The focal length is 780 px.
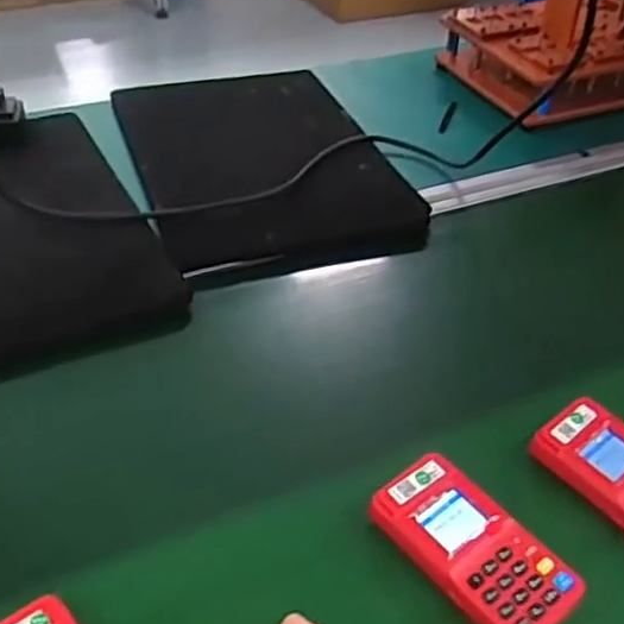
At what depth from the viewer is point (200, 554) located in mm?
450

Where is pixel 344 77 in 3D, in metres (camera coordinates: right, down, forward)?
(0.042, -0.306, 1.023)

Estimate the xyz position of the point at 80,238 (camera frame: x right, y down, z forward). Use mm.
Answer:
(-203, -65, 685)

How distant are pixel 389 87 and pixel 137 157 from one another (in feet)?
1.207

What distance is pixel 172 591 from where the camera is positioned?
1.433 feet

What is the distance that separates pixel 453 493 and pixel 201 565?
158 mm

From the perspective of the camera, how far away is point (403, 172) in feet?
2.604

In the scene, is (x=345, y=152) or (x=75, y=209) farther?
(x=345, y=152)

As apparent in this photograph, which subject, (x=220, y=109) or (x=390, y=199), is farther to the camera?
(x=220, y=109)

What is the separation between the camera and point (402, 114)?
939 mm

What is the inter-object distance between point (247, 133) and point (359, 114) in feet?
0.552

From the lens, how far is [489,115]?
887 mm

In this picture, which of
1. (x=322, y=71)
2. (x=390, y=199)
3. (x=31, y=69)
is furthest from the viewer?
(x=31, y=69)

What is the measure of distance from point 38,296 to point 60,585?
30.4 centimetres

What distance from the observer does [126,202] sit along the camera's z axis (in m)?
0.725

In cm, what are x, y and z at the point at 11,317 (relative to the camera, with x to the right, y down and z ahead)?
(-25.6, 0.5, 66.8)

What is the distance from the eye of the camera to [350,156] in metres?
0.819

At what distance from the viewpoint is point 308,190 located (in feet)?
2.582

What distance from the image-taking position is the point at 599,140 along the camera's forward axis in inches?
35.00

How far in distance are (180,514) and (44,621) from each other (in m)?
0.095

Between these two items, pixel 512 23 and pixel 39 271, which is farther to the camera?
pixel 512 23

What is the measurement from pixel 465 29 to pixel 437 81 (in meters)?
0.069

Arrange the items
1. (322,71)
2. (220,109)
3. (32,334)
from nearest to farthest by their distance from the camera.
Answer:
(32,334)
(220,109)
(322,71)
